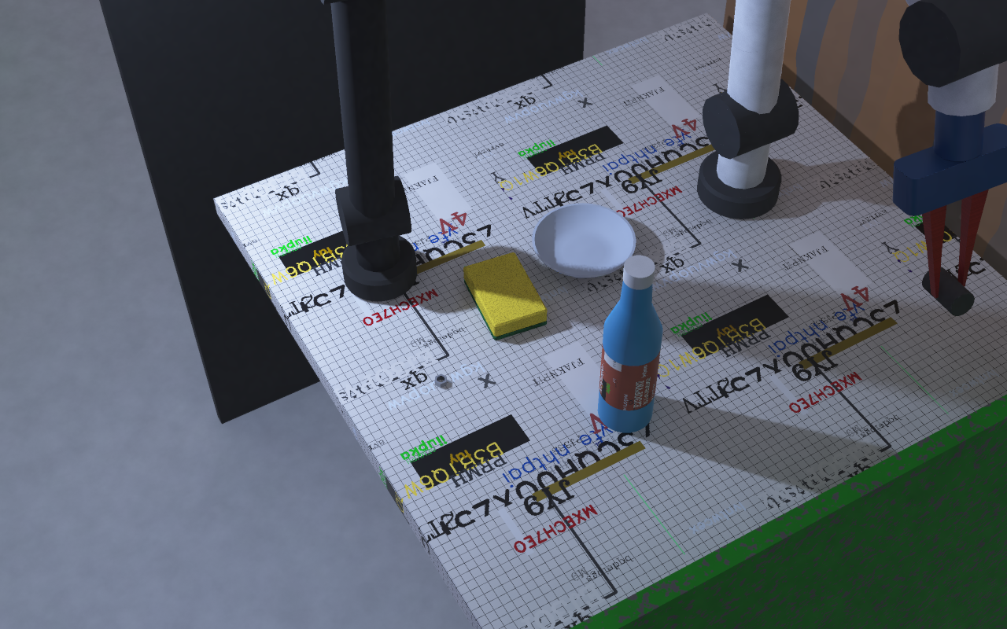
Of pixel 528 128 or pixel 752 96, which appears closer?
pixel 752 96

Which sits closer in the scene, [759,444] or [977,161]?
[977,161]

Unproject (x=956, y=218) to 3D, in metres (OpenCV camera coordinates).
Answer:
(0.572, -0.121, 1.688)

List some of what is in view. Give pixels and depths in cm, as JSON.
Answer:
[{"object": "cylinder", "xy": [951, 293], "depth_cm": 135.0}, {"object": "sponge", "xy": [505, 296], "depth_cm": 153.7}]

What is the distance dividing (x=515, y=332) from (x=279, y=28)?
72.2 cm

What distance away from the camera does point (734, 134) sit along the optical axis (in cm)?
155.4

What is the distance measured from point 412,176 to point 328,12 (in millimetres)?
433

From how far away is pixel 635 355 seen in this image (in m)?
1.342

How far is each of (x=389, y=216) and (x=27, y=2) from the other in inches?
90.94

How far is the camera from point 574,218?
1638 mm

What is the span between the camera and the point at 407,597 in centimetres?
228.2

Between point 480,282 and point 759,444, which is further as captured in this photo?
point 480,282

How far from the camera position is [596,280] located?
1.588 metres

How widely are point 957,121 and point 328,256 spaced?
29.56 inches

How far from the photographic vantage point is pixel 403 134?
1762 mm

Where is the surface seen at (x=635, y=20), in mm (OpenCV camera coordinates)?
(329, -736, 3335)

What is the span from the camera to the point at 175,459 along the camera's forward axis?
8.114 feet

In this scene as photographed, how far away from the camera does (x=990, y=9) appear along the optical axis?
45.00 inches
